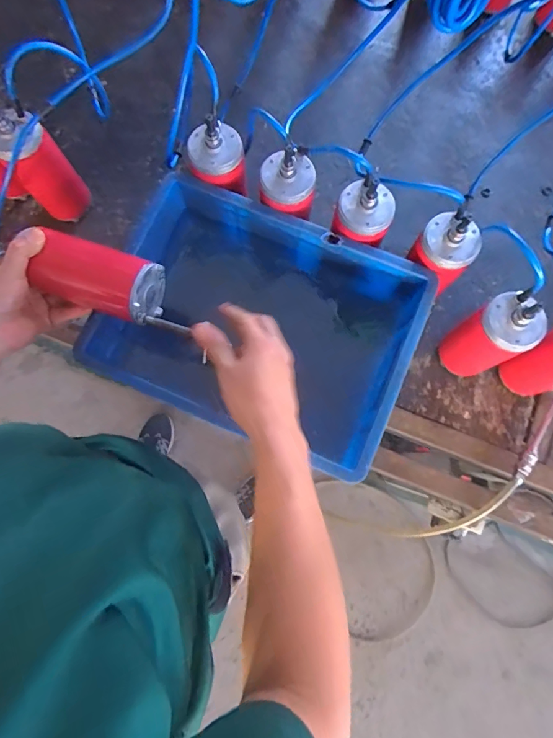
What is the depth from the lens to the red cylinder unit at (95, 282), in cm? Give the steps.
Opposite edges: (31, 259), (162, 300)
True size parallel to the image plane ≈ 16.4 cm
Size in pixels = √((162 − 31)² + (300 − 259)²) = 137 px
Focal length ≈ 430 px
Depth = focal length × true size / size in pixels = 430 × 16.4 / 137 = 51.5 cm
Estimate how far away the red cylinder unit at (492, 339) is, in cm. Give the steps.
Opposite edges: (439, 360), (543, 308)
True size parallel to the image plane ≈ 16.4 cm
Size in pixels = √((543 − 439)² + (360 − 308)²) = 116 px
Depth = focal length × true size / size in pixels = 430 × 16.4 / 116 = 60.8 cm
